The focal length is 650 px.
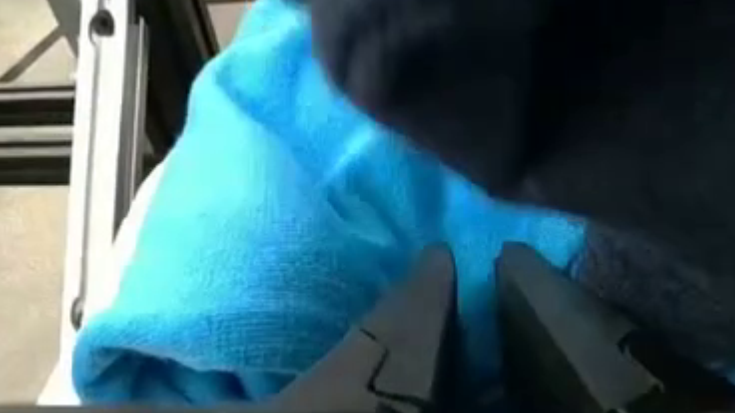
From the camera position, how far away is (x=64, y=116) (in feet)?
1.249

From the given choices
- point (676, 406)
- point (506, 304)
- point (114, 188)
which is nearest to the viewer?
point (676, 406)

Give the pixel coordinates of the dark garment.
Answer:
[728,40]

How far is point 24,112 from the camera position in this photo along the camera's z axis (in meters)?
0.387

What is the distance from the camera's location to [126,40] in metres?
0.258

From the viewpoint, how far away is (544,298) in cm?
8.2

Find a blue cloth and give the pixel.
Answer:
(456, 234)

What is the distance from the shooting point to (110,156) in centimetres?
25.2

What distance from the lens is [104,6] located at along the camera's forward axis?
0.850ft

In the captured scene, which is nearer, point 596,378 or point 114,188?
point 596,378

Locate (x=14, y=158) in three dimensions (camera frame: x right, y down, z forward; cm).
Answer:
(-17.9, -2.5, 33.8)

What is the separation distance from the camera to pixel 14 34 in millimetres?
2294

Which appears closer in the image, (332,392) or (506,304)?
(332,392)

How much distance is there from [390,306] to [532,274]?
23 mm

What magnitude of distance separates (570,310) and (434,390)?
0.022m

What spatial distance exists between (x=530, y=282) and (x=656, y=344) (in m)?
0.021

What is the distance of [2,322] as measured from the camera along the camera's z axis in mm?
1391

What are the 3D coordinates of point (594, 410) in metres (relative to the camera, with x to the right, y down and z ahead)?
(0.022, 0.020, 0.062)

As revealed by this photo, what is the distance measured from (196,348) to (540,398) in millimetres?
46
